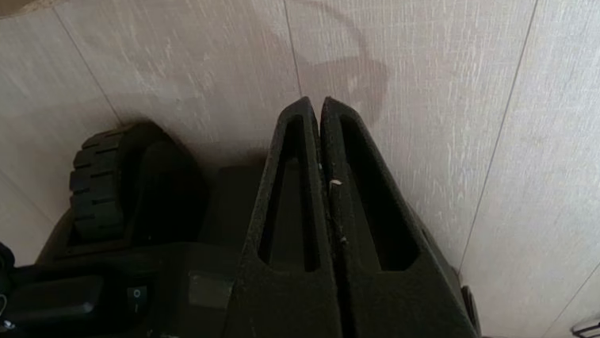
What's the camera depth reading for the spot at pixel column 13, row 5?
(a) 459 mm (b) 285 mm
b
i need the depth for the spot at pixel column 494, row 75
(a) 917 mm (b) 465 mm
b
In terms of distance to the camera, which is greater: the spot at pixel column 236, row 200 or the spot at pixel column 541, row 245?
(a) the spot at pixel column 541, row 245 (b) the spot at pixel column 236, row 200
a
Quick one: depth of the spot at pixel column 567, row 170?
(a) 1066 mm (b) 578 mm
b
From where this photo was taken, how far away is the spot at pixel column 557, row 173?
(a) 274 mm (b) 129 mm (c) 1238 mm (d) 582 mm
d
